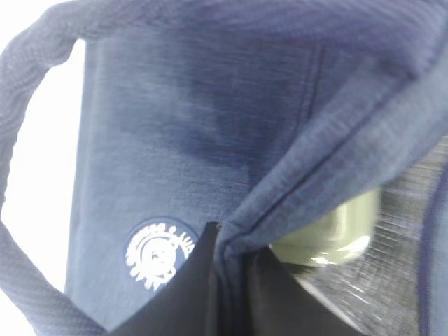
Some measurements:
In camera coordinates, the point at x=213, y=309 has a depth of 72 millimeters.
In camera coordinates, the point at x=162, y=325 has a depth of 63 millimeters.
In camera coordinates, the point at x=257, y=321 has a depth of 66 millimeters.
